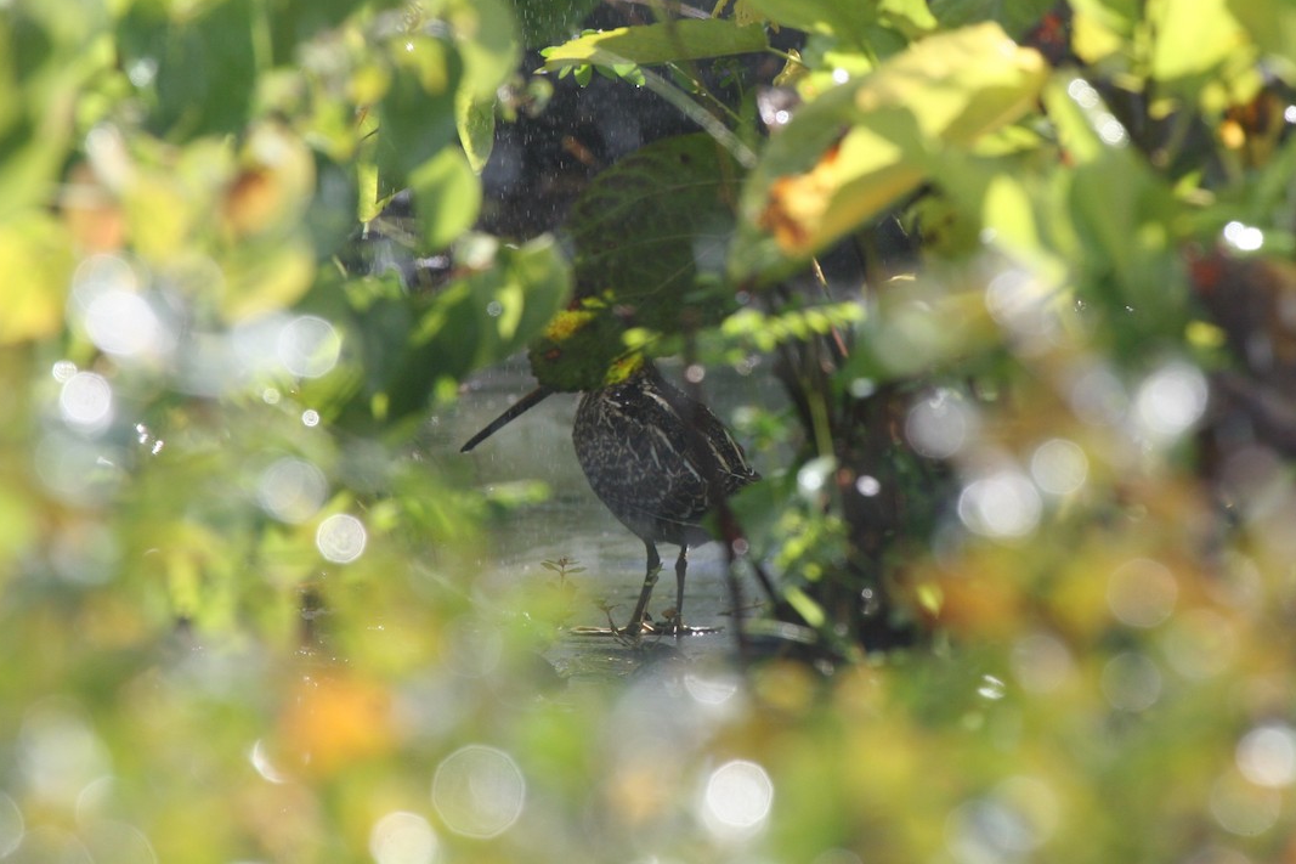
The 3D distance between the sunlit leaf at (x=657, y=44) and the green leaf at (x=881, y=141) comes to 0.293m.
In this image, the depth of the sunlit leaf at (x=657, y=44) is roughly 1.201m.
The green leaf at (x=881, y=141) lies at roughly 0.936m from the camera.
